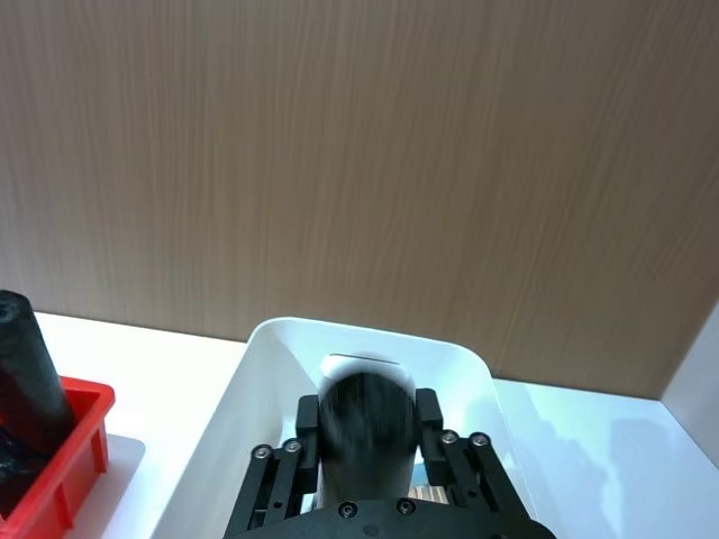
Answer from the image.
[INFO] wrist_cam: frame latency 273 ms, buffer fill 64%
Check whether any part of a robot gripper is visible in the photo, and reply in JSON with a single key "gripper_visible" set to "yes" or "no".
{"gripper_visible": "yes"}
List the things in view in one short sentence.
A black gripper, a dark-topped cylindrical object, a white bin, a red basket with black items in it, a white surface and a wood-grain panel are in view.
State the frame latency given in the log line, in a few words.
273 ms
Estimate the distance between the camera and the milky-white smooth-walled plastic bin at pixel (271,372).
approx. 15.1 inches
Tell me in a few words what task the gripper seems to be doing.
Picking or placing an item at a bin
